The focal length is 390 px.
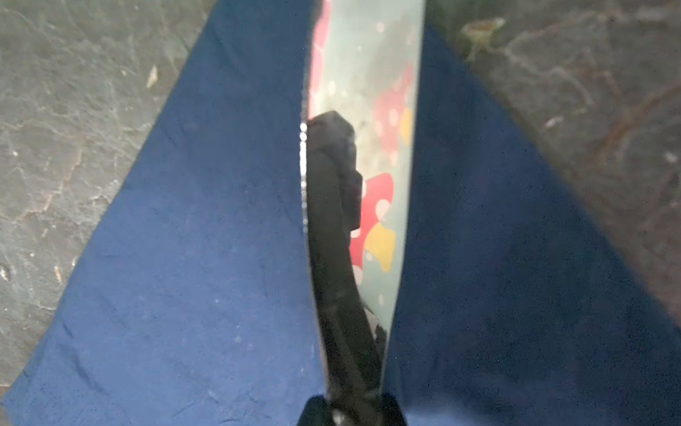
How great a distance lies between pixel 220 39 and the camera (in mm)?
85

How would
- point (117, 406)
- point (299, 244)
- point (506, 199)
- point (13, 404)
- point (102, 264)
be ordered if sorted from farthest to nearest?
point (13, 404) → point (117, 406) → point (102, 264) → point (299, 244) → point (506, 199)

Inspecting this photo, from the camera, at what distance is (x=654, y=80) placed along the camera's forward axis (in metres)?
0.062

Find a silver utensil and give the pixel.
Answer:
[367,51]

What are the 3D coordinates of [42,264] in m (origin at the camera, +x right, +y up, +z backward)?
(-0.106, -0.017, -0.143)

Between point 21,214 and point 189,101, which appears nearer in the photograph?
point 189,101

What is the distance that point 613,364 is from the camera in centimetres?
7.8

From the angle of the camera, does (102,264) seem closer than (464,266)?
No

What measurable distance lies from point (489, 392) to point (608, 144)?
0.188 ft

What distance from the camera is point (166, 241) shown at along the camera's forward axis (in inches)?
4.46

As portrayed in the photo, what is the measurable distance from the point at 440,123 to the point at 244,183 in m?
0.050

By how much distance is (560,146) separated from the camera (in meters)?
0.070

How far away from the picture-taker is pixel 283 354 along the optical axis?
113 mm

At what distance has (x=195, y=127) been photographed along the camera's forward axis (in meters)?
0.096

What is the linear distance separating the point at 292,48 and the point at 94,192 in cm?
8.0

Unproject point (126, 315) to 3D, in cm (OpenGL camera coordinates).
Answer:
(-6.7, -3.0, -12.6)

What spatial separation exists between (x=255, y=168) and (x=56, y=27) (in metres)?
0.063

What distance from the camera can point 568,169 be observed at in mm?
71
